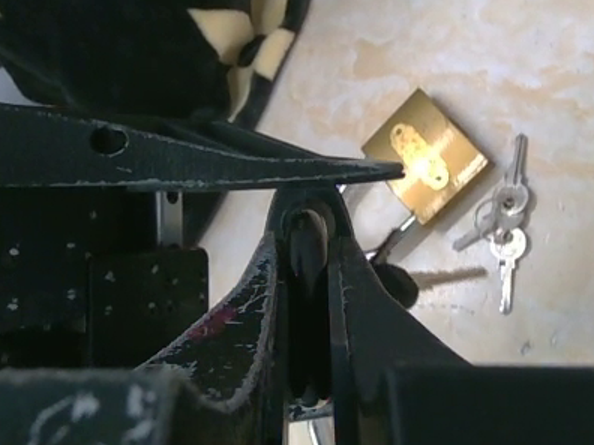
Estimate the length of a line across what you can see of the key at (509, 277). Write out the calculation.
Actual size: about 4.0 cm
Opposite edges: (509, 231), (509, 312)
Apparent size = 312 - 231 = 81 px
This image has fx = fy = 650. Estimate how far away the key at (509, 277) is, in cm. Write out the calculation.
Depth = focal length * actual size / apparent size = 650 * 4.0 / 81 = 32.1 cm
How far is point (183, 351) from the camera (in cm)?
8.3
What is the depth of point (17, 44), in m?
0.436
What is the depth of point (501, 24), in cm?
37.1
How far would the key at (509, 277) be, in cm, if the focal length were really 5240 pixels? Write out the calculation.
Depth = focal length * actual size / apparent size = 5240 * 4.0 / 81 = 258.8 cm
